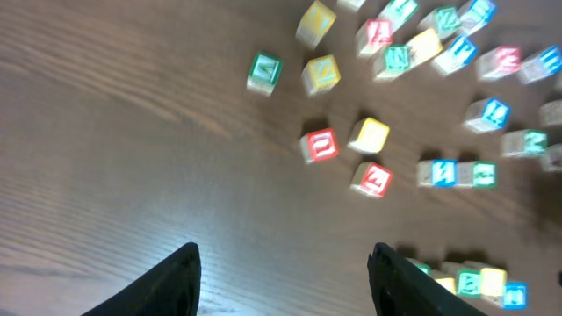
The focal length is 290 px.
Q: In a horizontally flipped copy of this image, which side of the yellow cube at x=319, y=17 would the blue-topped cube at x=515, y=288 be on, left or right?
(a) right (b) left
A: b
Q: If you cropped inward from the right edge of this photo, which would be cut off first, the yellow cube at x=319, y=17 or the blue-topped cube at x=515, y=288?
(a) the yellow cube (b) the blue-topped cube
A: b
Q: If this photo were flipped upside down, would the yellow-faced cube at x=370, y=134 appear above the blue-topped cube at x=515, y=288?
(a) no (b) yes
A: a
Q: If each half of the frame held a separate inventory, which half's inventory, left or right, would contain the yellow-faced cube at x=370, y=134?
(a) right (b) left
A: a
